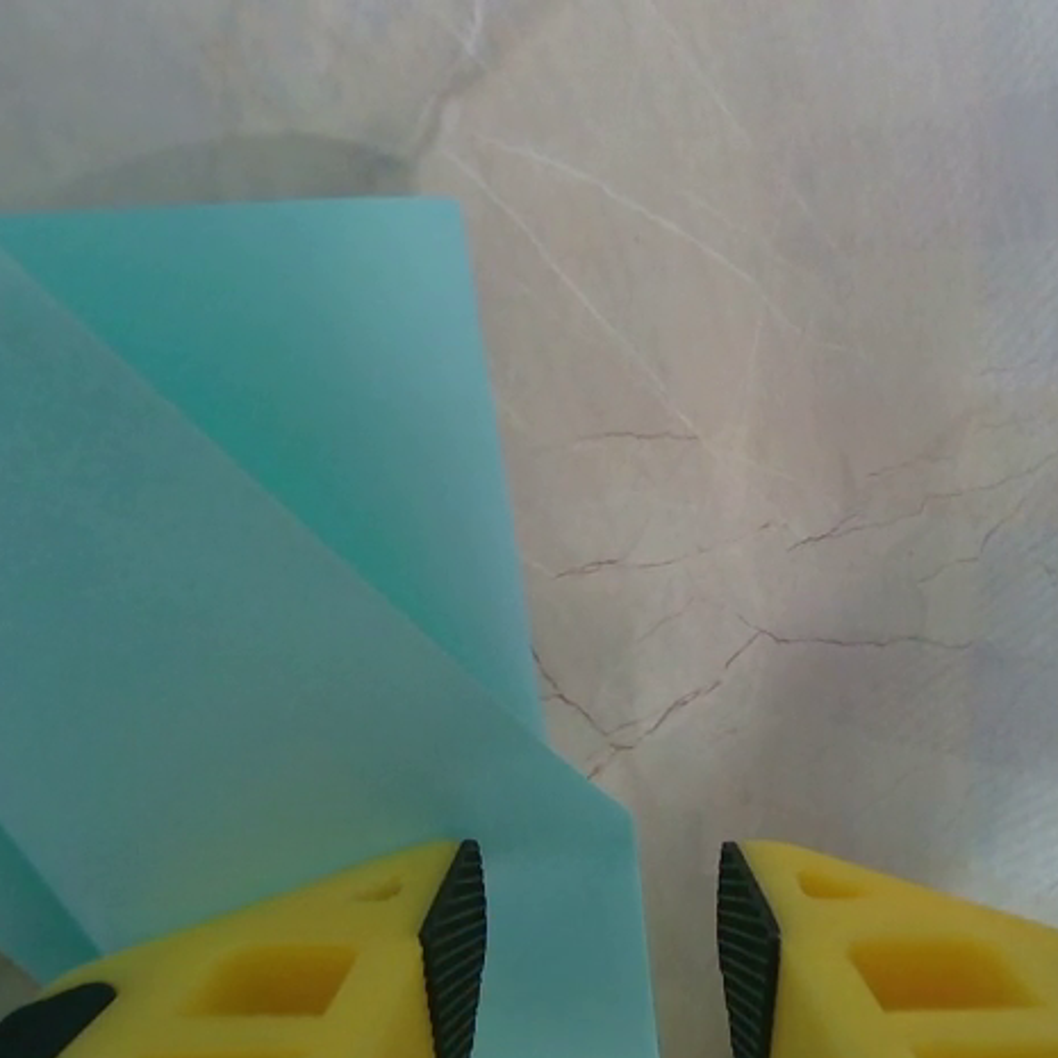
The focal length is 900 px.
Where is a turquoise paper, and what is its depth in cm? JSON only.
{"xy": [167, 688], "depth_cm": 7.1}
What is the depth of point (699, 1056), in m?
0.149
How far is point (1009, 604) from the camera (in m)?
0.227
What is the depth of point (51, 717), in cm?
6.6
